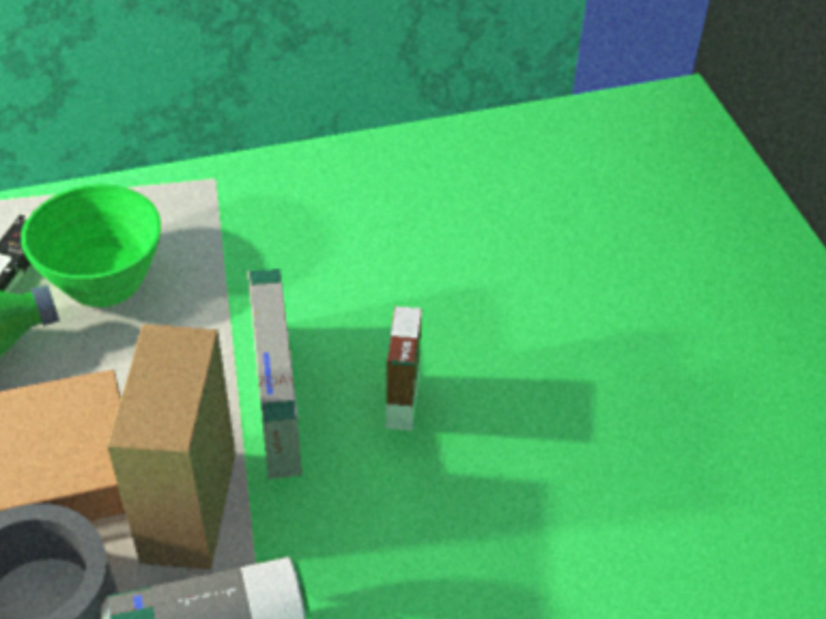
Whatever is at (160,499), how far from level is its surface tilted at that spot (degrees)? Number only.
90
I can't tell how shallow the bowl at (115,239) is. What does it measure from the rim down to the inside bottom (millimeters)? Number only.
48
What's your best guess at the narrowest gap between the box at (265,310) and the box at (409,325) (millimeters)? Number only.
65
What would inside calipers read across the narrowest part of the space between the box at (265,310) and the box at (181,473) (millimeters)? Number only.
21
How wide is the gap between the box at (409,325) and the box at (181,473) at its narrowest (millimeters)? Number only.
111
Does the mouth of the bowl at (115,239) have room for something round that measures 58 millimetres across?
yep
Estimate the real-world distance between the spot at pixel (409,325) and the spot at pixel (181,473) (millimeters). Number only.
212
